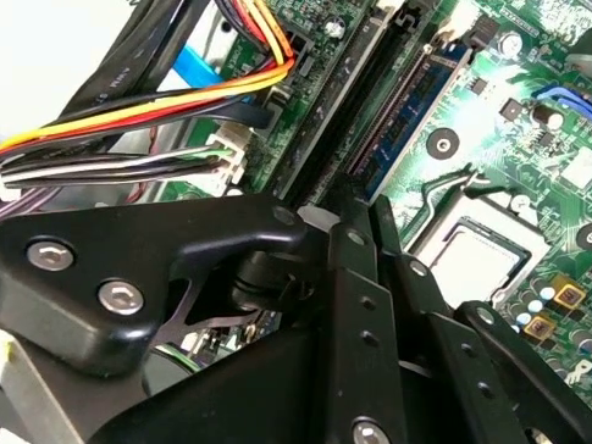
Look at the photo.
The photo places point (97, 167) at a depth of 127 mm.
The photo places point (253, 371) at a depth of 77 mm.
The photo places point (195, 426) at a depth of 64 mm.
